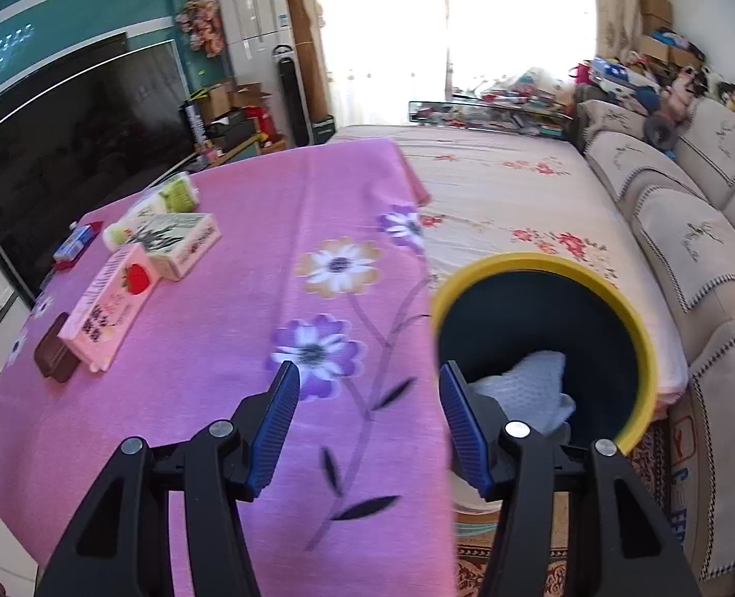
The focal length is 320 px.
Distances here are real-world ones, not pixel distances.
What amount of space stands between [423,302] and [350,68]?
2.788 m

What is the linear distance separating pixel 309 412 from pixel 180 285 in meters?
0.193

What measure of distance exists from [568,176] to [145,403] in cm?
190.5

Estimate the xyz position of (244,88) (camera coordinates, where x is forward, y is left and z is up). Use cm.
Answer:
(174.6, 87.1, 147.6)

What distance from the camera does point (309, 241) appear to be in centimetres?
28.9

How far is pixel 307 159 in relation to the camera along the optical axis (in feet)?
1.271

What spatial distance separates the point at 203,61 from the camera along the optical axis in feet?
5.268

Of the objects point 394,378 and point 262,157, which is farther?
point 262,157

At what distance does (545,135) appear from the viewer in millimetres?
1814

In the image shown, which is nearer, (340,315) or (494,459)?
(494,459)

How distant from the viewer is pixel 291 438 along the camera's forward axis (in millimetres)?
166

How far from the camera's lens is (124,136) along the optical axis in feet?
3.886

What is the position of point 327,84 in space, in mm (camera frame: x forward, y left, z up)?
(2270, 351, 1852)

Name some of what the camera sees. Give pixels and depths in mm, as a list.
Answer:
- flowered mattress (499, 197): 1271 mm
- yellow-rimmed black bin (546, 335): 333 mm
- carton (110, 309): 214 mm

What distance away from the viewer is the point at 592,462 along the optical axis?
57mm

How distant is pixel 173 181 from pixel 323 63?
8.540 ft

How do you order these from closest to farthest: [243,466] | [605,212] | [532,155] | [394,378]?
[243,466], [394,378], [605,212], [532,155]

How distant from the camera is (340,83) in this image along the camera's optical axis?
2287mm
